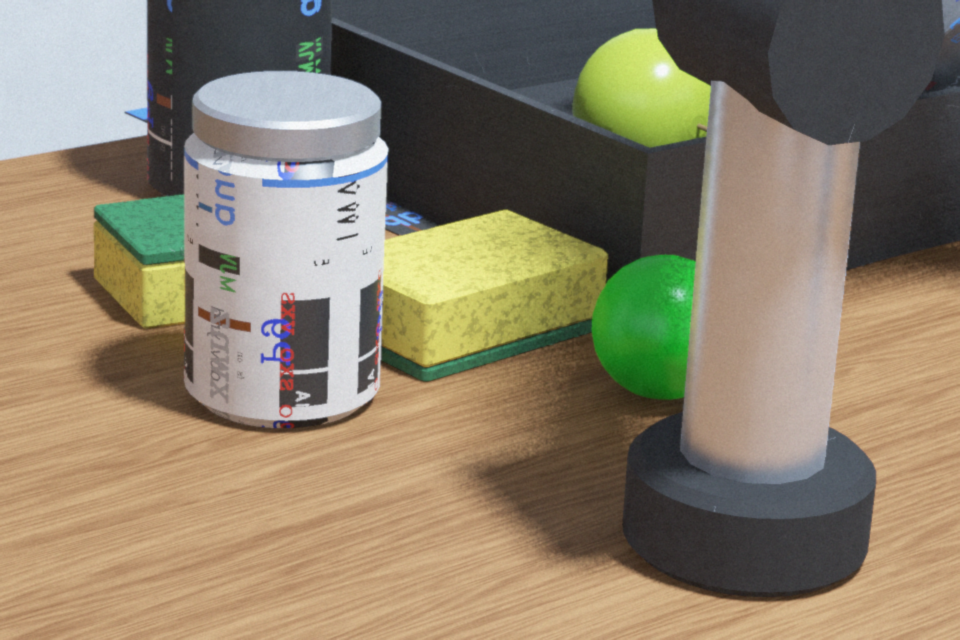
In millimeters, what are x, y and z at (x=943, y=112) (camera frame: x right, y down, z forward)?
(212, -95, 1102)

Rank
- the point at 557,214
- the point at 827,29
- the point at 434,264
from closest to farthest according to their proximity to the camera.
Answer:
the point at 827,29 < the point at 434,264 < the point at 557,214

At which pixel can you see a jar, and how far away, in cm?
[284,248], 87.5 cm

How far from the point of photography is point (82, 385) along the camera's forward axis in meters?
0.937

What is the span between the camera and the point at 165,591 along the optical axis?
78.5 centimetres

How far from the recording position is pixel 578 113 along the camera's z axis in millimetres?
1164

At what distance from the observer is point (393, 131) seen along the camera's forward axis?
1142mm

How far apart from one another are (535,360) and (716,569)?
0.205 m

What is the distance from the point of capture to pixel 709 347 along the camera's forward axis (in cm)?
79.4

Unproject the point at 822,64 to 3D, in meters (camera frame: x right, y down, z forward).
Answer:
(0.104, -0.078, 0.735)

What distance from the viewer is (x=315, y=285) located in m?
0.883

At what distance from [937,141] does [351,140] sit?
0.347 metres

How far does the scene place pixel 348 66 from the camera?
116.2 centimetres

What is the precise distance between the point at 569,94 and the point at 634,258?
32.6 cm

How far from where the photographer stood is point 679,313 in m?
0.917

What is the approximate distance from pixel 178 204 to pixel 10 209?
4.89 inches

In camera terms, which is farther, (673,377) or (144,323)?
(144,323)

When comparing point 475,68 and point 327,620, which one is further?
point 475,68
